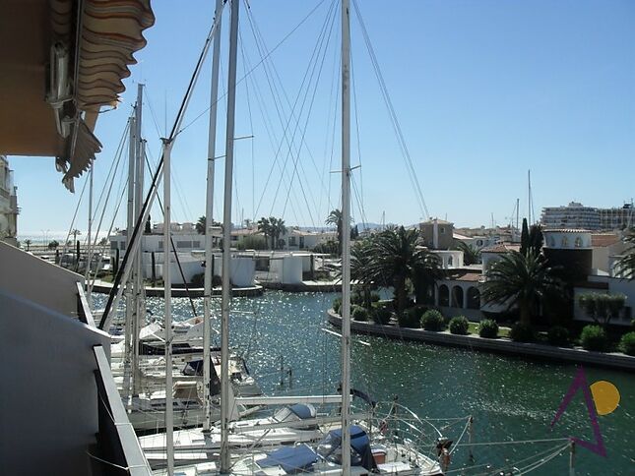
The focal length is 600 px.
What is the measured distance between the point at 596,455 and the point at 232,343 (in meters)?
18.0

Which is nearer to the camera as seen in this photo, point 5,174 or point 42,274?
point 42,274

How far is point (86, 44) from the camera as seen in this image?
358 cm

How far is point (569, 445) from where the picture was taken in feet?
42.7

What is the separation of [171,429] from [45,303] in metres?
2.92

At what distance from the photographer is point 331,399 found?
1435 cm

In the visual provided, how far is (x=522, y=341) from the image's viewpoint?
3042 cm

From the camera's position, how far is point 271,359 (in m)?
29.4

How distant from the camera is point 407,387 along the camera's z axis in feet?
80.0

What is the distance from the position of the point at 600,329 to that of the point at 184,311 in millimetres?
31356

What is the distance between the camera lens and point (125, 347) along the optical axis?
2078 centimetres

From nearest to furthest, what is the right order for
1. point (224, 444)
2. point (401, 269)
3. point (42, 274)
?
point (42, 274)
point (224, 444)
point (401, 269)

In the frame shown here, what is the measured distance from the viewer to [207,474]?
11.9 metres

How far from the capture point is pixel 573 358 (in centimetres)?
2817

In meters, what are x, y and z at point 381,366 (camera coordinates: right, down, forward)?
(3.02, 6.06, 28.34)

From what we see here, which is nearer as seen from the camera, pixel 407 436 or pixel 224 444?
pixel 224 444

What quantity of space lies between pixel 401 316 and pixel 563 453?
1910 cm

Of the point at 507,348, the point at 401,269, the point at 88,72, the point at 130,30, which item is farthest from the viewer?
the point at 401,269

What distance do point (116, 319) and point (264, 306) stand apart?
680 inches

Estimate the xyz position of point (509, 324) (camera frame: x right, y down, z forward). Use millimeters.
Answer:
(11293, 5067, 35375)

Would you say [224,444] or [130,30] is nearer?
[130,30]

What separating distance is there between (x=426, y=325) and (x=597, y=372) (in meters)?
9.81

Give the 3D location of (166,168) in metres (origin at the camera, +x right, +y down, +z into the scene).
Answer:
(-2.47, -1.14, 9.88)
